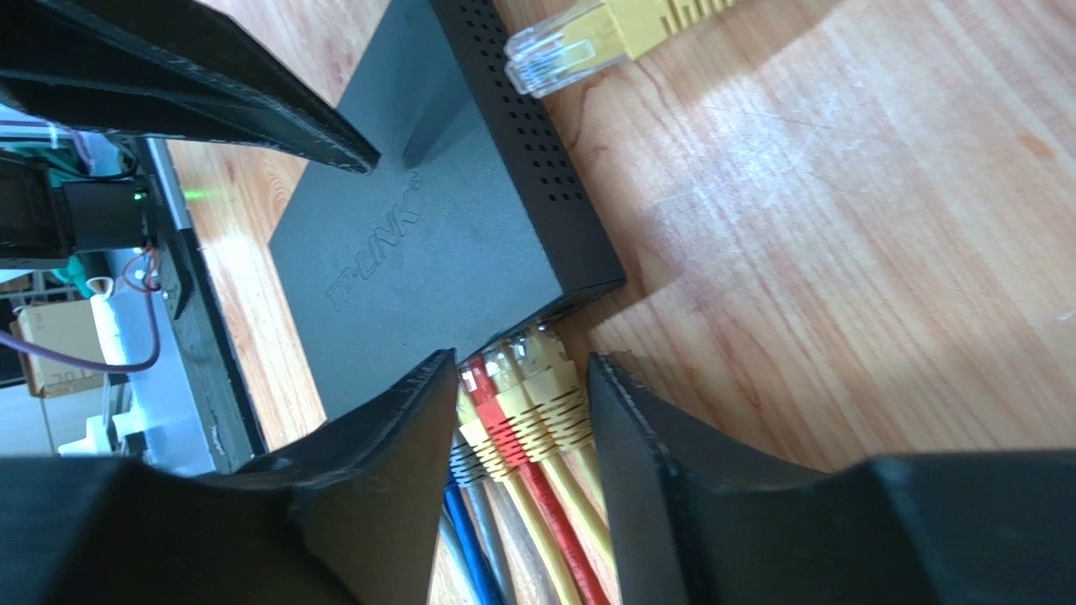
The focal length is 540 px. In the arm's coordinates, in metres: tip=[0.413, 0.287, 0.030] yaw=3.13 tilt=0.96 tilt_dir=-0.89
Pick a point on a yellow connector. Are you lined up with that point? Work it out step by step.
Yellow connector: pixel (603, 32)
Spot straight below the gripper: (528, 363)
Offset right in the picture ~ 0.036 m
Offset up in the picture ~ 0.074 m
Picture right, in the arm's axes = (cos(yaw), sin(yaw)) = (cos(3.13), sin(3.13)) = (-1.000, 0.012)
Picture up, in the arm's axes = (-sin(yaw), cos(yaw)) = (-0.012, -1.000)
Move = offset right * picture right + offset up * picture up = 0.036 * (-1.000, 0.012) + 0.074 * (-0.012, -1.000) = (-0.037, -0.074) m
New position = tip + move = (0.413, 0.287) + (-0.037, -0.074) = (0.376, 0.213) m
Length of the move = sqrt((-0.037)**2 + (-0.074)**2) = 0.083 m
Lined up (within 0.02 m)? 0.083 >= 0.02, so no
